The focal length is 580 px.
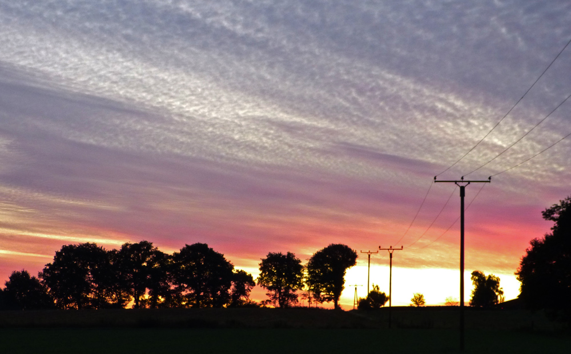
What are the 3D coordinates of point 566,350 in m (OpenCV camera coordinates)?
(23.29, 14.40, 47.84)

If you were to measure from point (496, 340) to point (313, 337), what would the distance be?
19.9 meters

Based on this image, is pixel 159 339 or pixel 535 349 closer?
pixel 535 349

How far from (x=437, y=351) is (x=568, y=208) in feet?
115

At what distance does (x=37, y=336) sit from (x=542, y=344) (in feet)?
176

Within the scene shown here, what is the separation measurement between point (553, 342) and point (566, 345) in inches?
194

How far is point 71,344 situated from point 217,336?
62.4ft

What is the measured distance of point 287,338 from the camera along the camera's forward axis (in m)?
63.9

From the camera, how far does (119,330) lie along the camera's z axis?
258 ft

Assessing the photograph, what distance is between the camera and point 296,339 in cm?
6247

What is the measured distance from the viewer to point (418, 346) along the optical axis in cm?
5272

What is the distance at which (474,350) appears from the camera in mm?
48531

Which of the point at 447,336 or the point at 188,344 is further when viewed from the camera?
the point at 447,336

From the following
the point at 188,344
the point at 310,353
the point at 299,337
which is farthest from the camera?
the point at 299,337

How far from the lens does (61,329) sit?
79188 millimetres

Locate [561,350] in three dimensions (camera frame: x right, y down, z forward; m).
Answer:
(23.00, 14.49, 48.12)

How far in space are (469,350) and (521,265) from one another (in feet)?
105

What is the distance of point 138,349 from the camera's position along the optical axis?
47.6 meters

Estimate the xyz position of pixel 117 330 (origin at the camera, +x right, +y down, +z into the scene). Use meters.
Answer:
(-22.83, 20.89, 78.69)

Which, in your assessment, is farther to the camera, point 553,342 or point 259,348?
point 553,342

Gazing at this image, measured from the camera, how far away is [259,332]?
247ft

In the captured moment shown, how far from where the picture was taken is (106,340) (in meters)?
58.7

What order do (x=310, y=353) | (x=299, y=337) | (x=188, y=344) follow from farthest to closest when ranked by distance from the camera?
(x=299, y=337) → (x=188, y=344) → (x=310, y=353)
